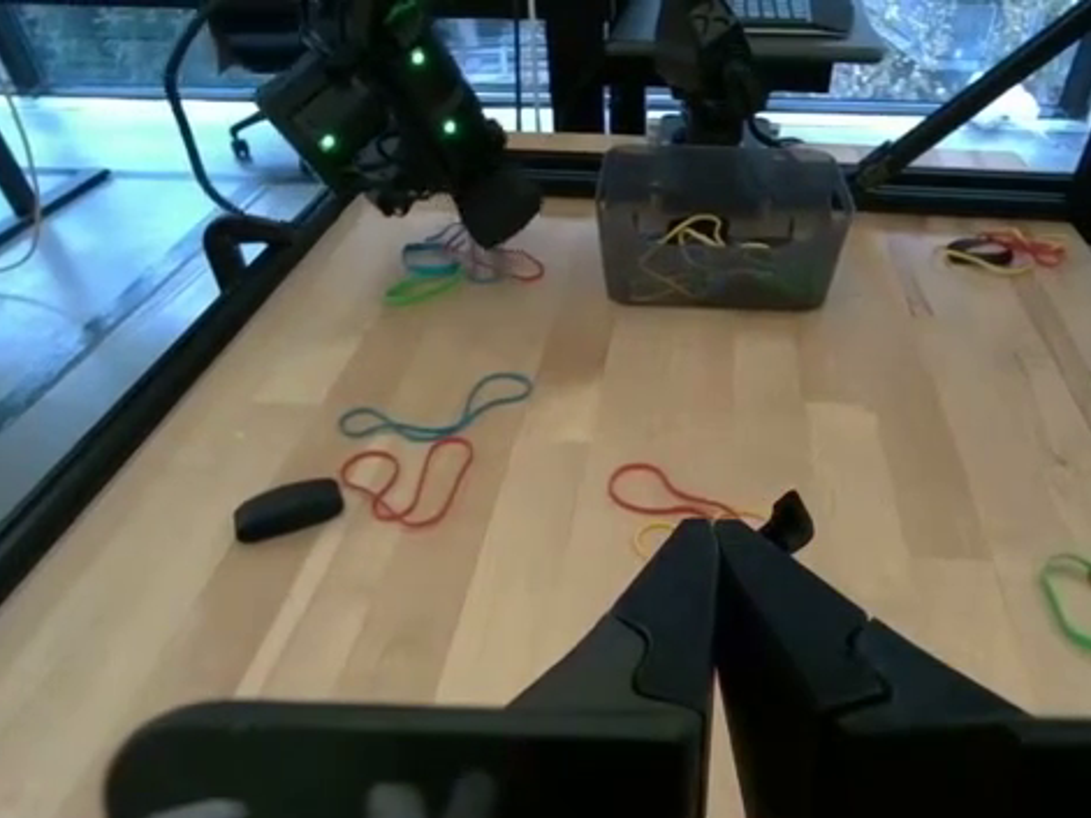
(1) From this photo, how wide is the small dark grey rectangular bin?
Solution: roughly 18.6cm
